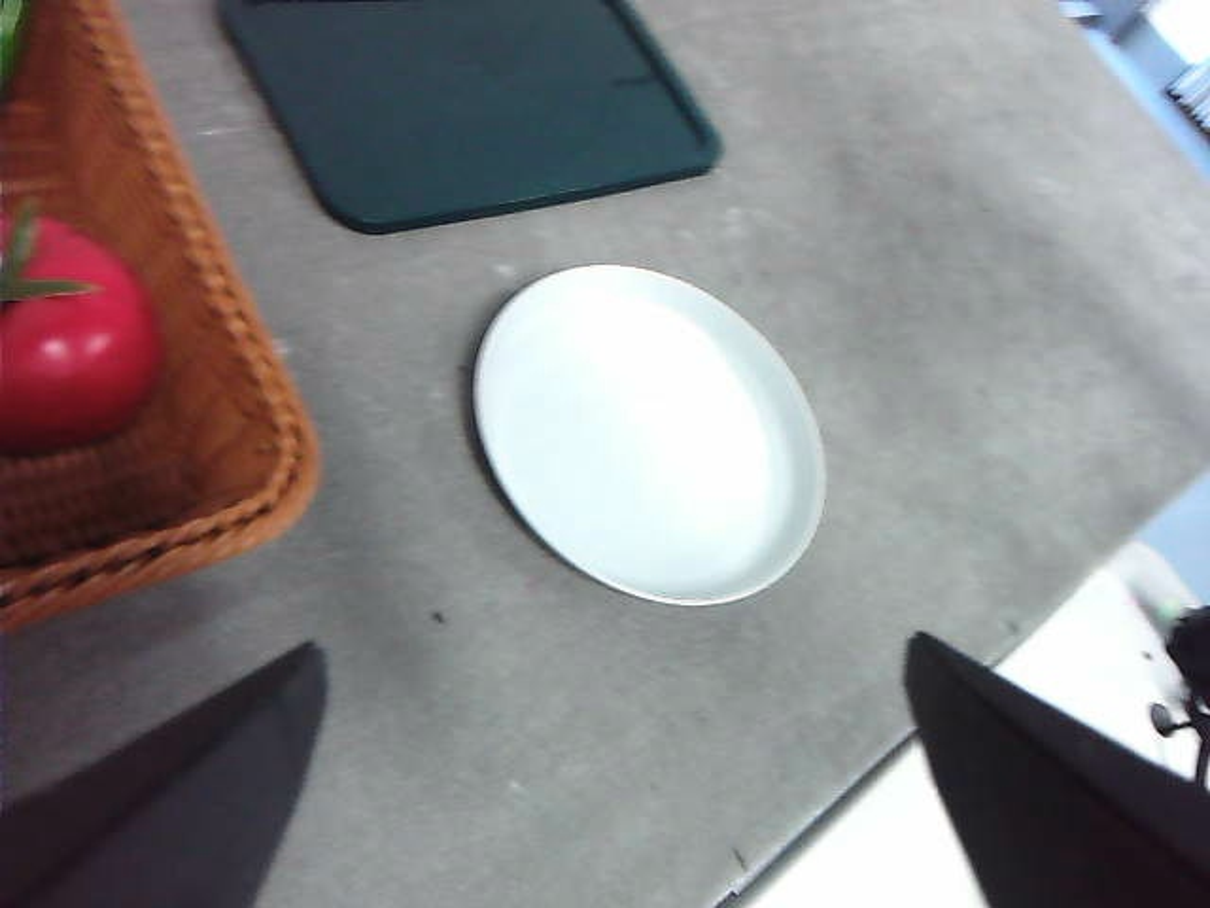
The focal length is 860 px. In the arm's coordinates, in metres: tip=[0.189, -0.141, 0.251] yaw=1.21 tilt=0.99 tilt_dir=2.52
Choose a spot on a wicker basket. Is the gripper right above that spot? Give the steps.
Wicker basket: at (212, 473)
Where the gripper would land: (390, 879)
Gap right in the picture ≈ -0.088 m
Gap up in the picture ≈ 0.128 m
Picture right, in the arm's axes = (cos(yaw), sin(yaw)) = (cos(1.21), sin(1.21)) = (0.353, 0.936)
Picture up, in the arm's axes = (-sin(yaw), cos(yaw)) = (-0.936, 0.353)
Move = gap right × picture right + gap up × picture up = -0.088 × (0.353, 0.936) + 0.128 × (-0.936, 0.353) = (-0.151, -0.037) m
Goal = tip + move = (0.189, -0.141) + (-0.151, -0.037) = (0.038, -0.178) m
Length of the move = √((-0.151)² + (-0.037)²) = 0.155 m
Lined up (within 0.02 m)? 0.155 ≥ 0.02, so no
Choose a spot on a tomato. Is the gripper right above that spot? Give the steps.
Tomato: at (82, 350)
Where the gripper would land: (390, 879)
Gap right in the picture ≈ -0.126 m
Gap up in the picture ≈ 0.132 m
Picture right, in the arm's axes = (cos(yaw), sin(yaw)) = (cos(1.21), sin(1.21)) = (0.353, 0.936)
Picture up, in the arm's axes = (-sin(yaw), cos(yaw)) = (-0.936, 0.353)
Move = gap right × picture right + gap up × picture up = -0.126 × (0.353, 0.936) + 0.132 × (-0.936, 0.353) = (-0.168, -0.071) m
Goal = tip + move = (0.189, -0.141) + (-0.168, -0.071) = (0.021, -0.212) m
Length of the move = √((-0.168)² + (-0.071)²) = 0.182 m
Lined up (within 0.02 m)? 0.182 ≥ 0.02, so no
